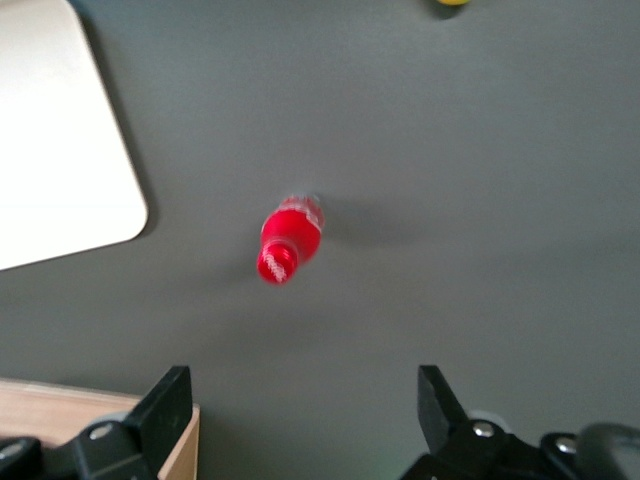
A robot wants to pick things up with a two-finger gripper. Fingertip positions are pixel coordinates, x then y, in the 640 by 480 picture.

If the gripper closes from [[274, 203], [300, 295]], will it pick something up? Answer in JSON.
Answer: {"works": true}

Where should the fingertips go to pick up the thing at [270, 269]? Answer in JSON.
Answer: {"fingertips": [[249, 222], [326, 268]]}

